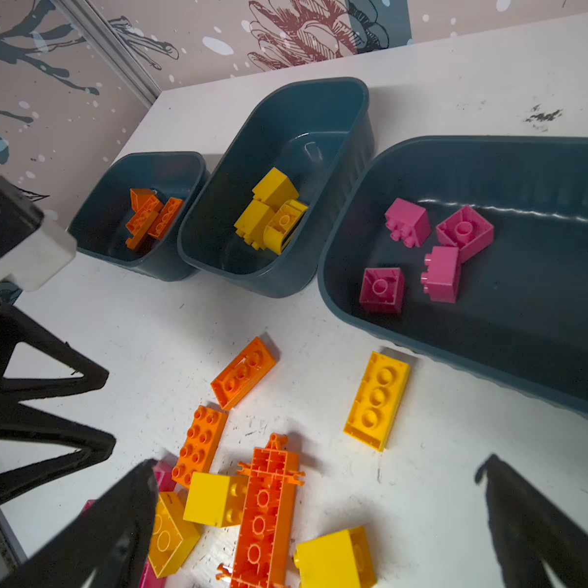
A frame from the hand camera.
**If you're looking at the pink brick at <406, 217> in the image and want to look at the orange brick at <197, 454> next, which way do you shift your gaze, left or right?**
left

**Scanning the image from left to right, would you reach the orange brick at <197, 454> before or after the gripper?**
before

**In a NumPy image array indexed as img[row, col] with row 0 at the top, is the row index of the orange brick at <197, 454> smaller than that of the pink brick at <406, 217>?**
no

